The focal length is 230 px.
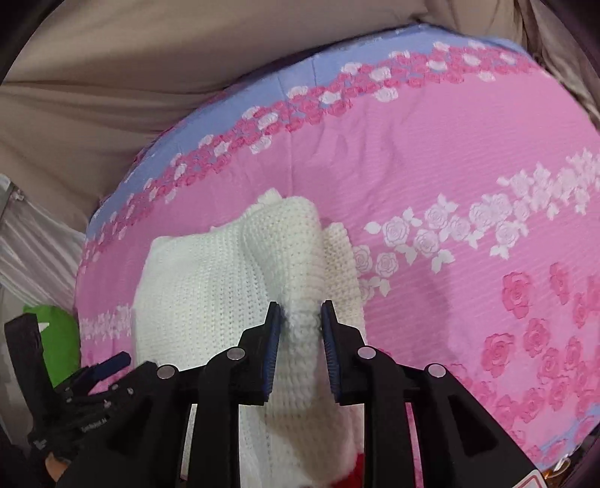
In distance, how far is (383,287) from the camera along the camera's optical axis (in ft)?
0.57

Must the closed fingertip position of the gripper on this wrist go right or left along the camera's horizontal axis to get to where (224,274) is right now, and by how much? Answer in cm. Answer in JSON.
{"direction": "left", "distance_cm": 6.1}

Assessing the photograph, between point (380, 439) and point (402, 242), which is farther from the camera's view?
point (402, 242)

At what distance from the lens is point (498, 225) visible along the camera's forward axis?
14.6cm

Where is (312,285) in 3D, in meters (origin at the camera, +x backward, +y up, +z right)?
(-0.135, -0.018, 0.007)

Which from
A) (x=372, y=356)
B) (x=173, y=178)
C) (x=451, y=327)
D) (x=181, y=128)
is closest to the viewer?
(x=372, y=356)

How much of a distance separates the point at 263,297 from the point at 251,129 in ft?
0.95

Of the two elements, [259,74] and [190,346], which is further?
[259,74]

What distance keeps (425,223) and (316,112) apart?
218 millimetres

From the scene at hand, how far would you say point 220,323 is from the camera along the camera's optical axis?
0.531ft

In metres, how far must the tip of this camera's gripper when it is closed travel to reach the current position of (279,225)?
0.06

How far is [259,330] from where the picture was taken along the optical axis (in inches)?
3.91

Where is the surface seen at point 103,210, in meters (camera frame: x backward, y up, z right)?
(-0.576, 0.146, -0.663)

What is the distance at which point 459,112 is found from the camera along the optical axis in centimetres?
19.3

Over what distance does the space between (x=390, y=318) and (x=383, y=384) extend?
4.32 inches

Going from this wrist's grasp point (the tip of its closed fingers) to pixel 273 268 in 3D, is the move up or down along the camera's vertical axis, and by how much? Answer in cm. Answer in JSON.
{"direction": "up", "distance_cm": 2.7}

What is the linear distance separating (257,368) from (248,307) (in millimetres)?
85

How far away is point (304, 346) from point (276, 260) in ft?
0.18

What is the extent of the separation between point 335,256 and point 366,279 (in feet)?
0.11

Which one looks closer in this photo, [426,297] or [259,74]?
[426,297]

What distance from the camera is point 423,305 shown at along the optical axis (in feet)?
0.51

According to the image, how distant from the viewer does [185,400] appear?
65mm

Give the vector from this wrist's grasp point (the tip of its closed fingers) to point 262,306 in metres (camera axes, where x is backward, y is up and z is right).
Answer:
(-0.026, 0.001, -0.027)

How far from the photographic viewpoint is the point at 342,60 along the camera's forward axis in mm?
310

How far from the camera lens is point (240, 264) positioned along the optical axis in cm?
17.9

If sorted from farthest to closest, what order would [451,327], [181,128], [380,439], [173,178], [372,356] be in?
[181,128] → [173,178] → [451,327] → [372,356] → [380,439]

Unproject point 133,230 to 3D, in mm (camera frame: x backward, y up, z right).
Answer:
(-388, 47, -337)
